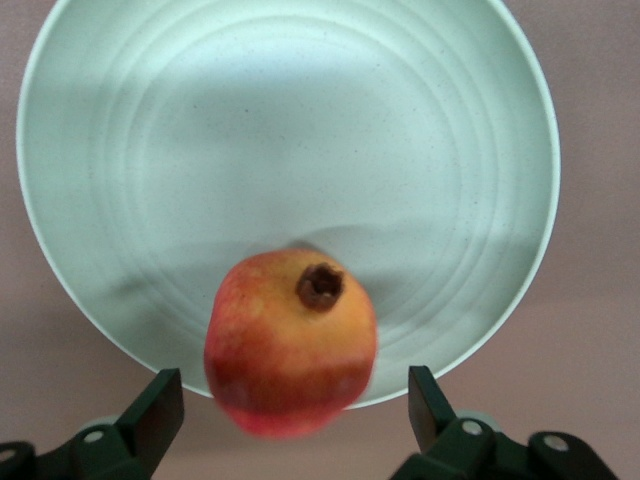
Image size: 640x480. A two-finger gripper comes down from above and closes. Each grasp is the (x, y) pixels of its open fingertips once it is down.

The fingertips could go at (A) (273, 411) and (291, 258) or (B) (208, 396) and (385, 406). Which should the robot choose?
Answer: A

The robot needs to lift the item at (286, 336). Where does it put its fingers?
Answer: [[196, 347], [387, 352]]

